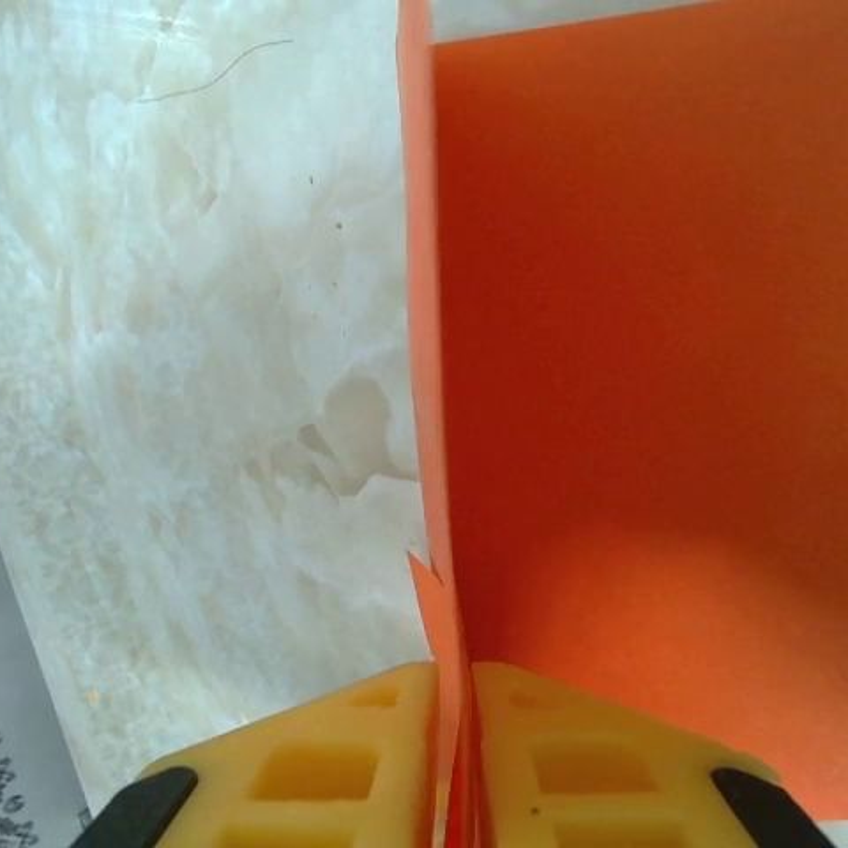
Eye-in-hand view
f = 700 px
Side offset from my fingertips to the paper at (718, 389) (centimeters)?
4cm right
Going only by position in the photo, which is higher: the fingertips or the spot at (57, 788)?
the fingertips
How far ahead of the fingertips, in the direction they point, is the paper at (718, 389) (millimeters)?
19mm
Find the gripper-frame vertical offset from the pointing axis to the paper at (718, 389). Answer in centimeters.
4cm up
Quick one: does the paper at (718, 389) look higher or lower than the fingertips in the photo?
higher
